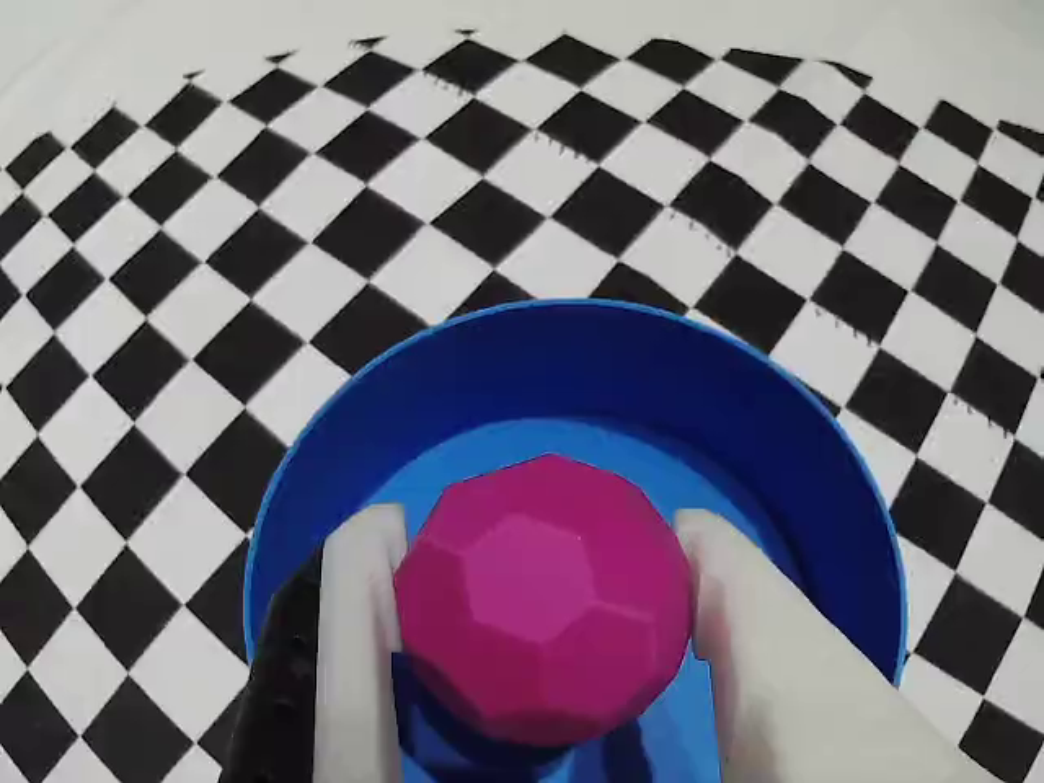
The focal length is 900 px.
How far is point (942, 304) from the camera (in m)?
0.204
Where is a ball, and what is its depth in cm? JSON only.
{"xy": [542, 596], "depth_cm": 9.8}
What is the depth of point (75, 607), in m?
0.153
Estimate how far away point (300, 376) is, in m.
0.183
